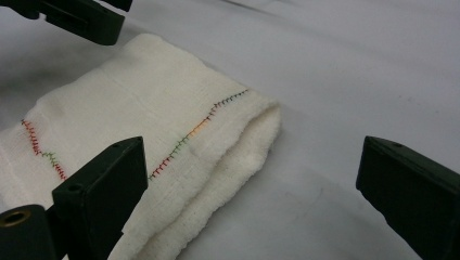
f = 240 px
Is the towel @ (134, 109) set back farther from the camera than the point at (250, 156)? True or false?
true
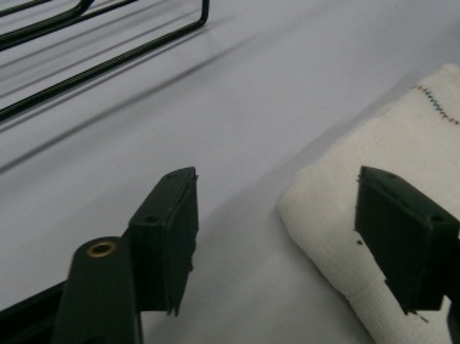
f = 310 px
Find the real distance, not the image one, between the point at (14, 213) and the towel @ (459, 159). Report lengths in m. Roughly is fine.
about 0.19 metres
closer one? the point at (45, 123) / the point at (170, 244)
the point at (170, 244)
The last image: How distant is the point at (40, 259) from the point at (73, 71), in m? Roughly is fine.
about 0.10 metres
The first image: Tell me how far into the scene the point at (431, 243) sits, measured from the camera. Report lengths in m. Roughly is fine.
about 0.06 metres
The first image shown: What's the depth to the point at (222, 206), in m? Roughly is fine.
about 0.12 metres
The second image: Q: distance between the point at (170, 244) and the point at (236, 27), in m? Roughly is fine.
about 0.16 metres
